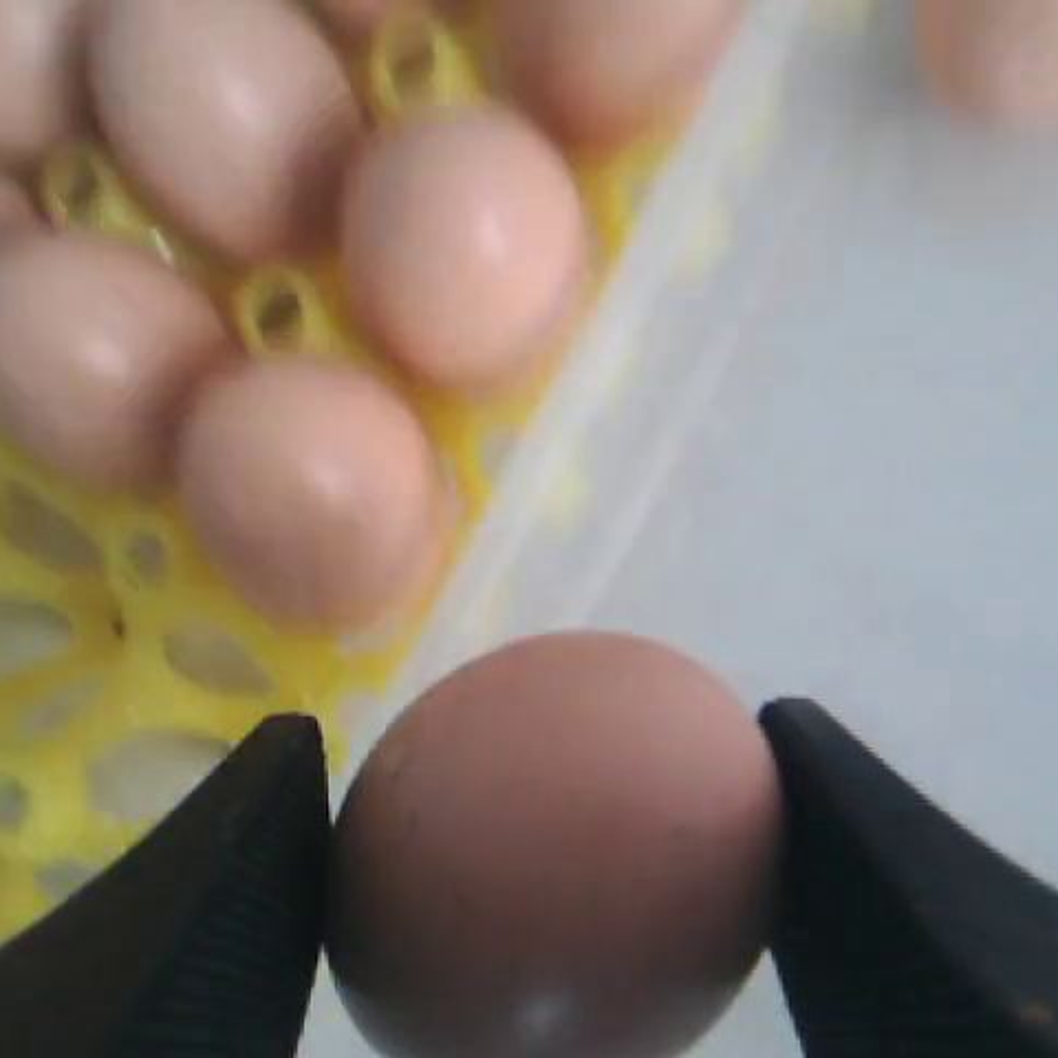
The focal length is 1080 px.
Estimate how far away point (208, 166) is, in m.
0.179
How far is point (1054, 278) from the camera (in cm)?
20.8
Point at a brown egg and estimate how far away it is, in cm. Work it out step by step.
Position in the image: (554, 871)
Opposite edges: (338, 845), (779, 845)
Size in pixels = 779 - 338 = 441 px
Physical size ≈ 4.1 cm
Distance = focal length * physical size / size in pixels = 1080 * 4.1 / 441 = 10.0 cm
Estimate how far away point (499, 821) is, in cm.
9.5
